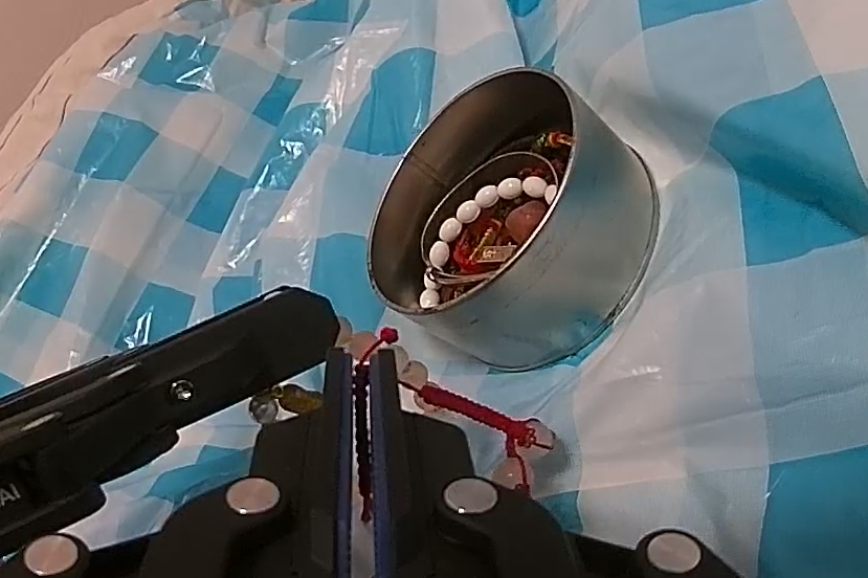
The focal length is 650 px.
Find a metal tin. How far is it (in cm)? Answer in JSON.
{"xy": [580, 264], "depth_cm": 18.4}
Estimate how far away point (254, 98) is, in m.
0.533
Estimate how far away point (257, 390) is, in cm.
13.9
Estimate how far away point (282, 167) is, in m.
0.392
